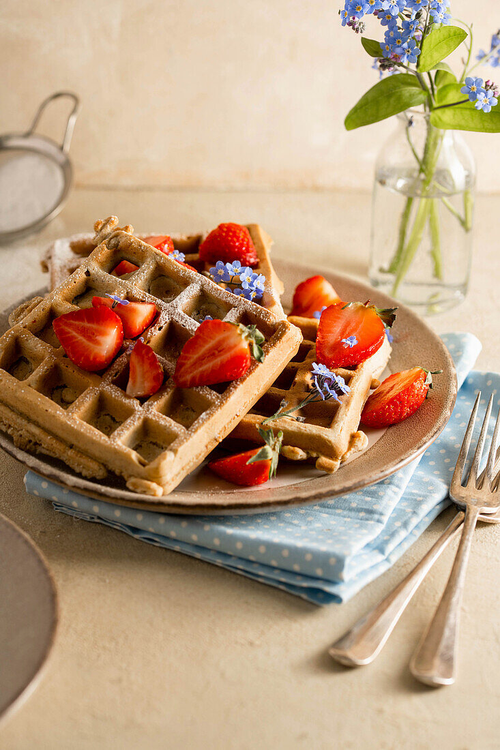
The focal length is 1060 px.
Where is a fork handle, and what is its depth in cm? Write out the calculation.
Pixel: (446, 620)
Opposite edges: (428, 684), (473, 507)
Size in the image = sqrt((473 - 428)^2 + (684 - 507)^2) = 183 px
Real size ≈ 8.5 cm
Distance = focal length * real size / size in the image = 1060 * 8.5 / 183 = 49.2 cm
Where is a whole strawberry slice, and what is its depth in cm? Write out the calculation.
Pixel: (217, 353)
Opposite edges: (173, 375), (260, 333)
Size in the image = sqrt((260 - 173)^2 + (375 - 333)^2) = 97 px
Real size ≈ 5.1 cm
Distance = focal length * real size / size in the image = 1060 * 5.1 / 97 = 55.7 cm
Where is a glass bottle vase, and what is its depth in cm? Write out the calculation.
Pixel: (423, 216)
Opposite edges: (423, 112), (423, 312)
Size in the image = 312 - 112 = 200 px
Real size ≈ 14.2 cm
Distance = focal length * real size / size in the image = 1060 * 14.2 / 200 = 75.3 cm
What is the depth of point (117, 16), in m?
0.886
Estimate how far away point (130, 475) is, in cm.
54.3
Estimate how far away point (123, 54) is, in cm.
90.5
